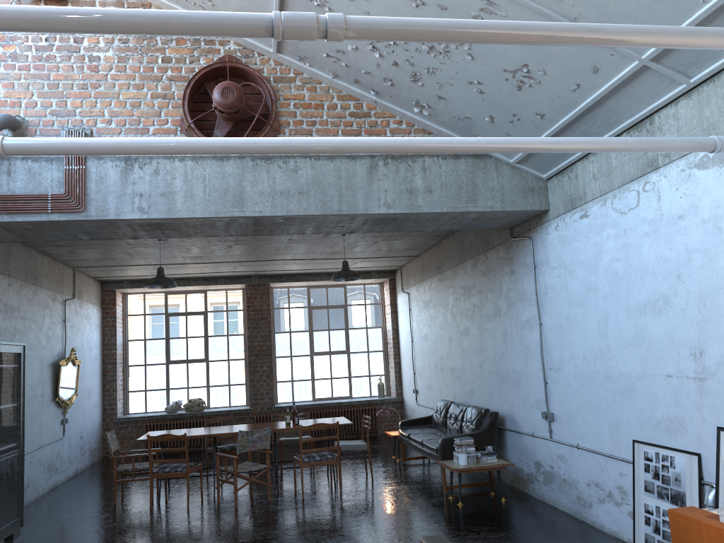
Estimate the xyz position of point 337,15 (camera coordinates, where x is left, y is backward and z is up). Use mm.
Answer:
(89, -2291, 937)

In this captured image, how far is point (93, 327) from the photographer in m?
13.4

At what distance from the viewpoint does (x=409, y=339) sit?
14.2 metres

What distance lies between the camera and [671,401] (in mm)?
5207

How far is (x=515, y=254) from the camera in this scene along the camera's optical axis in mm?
8199

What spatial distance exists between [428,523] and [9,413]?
16.4ft

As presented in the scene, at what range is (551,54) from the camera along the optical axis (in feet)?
16.7

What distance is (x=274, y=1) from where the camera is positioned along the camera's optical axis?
5.91 meters

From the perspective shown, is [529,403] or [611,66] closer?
[611,66]

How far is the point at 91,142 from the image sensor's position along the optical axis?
3.34 meters

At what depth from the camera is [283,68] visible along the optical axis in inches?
277

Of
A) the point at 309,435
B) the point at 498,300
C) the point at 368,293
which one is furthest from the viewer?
the point at 368,293

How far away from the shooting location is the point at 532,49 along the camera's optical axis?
5.15 m

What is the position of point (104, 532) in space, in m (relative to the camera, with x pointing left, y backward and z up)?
(3.04, -7.40, -3.08)

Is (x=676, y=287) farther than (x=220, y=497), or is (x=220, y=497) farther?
(x=220, y=497)

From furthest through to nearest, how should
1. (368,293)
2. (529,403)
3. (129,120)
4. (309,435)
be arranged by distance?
(368,293)
(309,435)
(529,403)
(129,120)

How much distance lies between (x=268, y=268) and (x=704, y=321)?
10.1 metres

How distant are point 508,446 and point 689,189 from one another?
491 cm

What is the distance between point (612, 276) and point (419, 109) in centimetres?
268

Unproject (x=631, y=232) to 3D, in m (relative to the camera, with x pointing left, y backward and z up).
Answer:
(-2.44, -5.66, 0.35)

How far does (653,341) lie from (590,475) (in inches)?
74.9

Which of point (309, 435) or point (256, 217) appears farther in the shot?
point (309, 435)

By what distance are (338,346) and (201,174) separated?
379 inches
